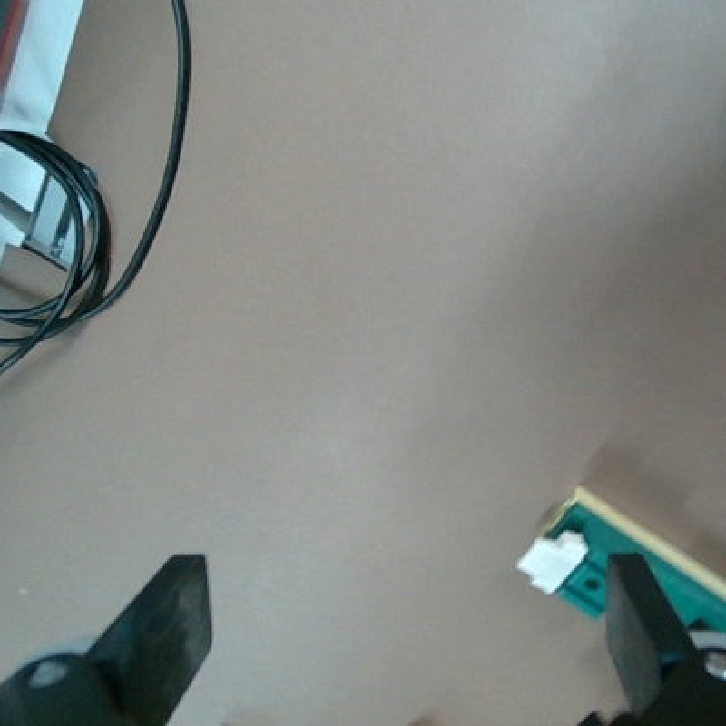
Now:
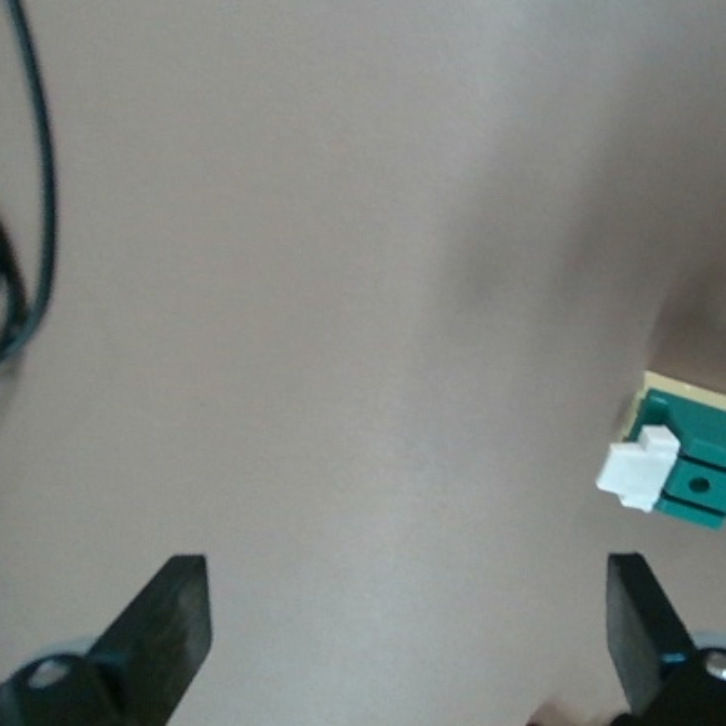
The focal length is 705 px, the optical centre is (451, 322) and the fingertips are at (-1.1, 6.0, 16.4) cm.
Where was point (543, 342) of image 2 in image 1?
[509, 439]
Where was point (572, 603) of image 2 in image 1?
[468, 644]
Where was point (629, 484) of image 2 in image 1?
[540, 570]
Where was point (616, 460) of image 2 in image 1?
[536, 550]
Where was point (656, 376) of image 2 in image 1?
[584, 492]
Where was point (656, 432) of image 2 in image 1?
[571, 538]
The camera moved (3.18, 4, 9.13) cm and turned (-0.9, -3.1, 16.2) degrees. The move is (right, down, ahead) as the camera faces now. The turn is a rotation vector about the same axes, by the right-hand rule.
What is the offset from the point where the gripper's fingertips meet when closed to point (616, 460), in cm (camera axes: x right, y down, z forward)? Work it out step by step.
Match in image 1: (536, 550)
Lens distortion: small
Without the rotation = (536, 550) rotated by (0.9, 3.1, -16.2) degrees = (633, 502)
Shift in y = 502 - 460 = 42 px
Pixels from centre = 502 - 322 = 180 px
Depth = (focal length · move down - pixels from centre · move ahead) / shift = (705 · 4 - 180 · 9.13) / 42 = (2820 - 1643.4) / 42 = 1176.6 / 42 = 28.0 cm
Right of the camera = (x - centre x) · depth / focal length = (616 - 451) · 28.0 / 705 = 6.6 cm
Down from the camera = (y - centre y) · depth / focal length = (460 - 322) · 28.0 / 705 = 5.5 cm
From the fingertips = (right, down, depth) - fingertips = (6.6, 5.5, 28.0) - (-1.1, 6.0, 16.4) = (7.7, -0.5, 11.6) cm
Is that point where the fingertips would close? no
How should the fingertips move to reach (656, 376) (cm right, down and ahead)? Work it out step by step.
Match in image 1: (584, 492)
Lens distortion: small
Without the rotation = (584, 492) rotated by (0.9, 3.1, -16.2) degrees = (664, 433)
Shift in y = 433 - 376 = 57 px
Pixels from centre = 433 - 322 = 111 px
Depth = (focal length · move down - pixels from centre · move ahead) / shift = (705 · 4 - 111 · 9.13) / 57 = (2820 - 1013.43) / 57 = 1806.57 / 57 = 31.7 cm
Right of the camera = (x - centre x) · depth / focal length = (656 - 451) · 31.7 / 705 = 9.2 cm
Down from the camera = (y - centre y) · depth / focal length = (376 - 322) · 31.7 / 705 = 2.4 cm
From the fingertips = (right, down, depth) - fingertips = (9.2, 2.4, 31.7) - (-1.1, 6.0, 16.4) = (10.3, -3.6, 15.3) cm
Is that point where the fingertips would close? no
